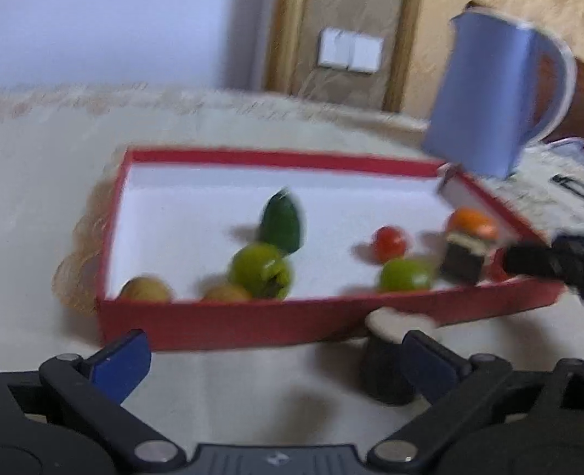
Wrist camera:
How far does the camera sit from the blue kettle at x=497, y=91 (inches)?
18.6
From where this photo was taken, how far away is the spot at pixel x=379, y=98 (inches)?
41.0
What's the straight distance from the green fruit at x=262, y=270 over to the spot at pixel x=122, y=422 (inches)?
5.2
